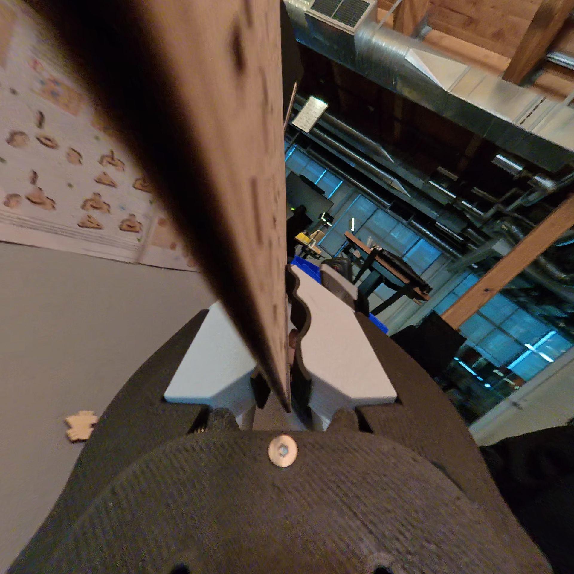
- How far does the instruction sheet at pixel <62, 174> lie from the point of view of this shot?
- 21.4 centimeters
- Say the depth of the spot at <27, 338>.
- 15.3 centimeters
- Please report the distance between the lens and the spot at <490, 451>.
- 34.9 centimeters
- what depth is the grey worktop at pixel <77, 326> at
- 18.2 centimeters
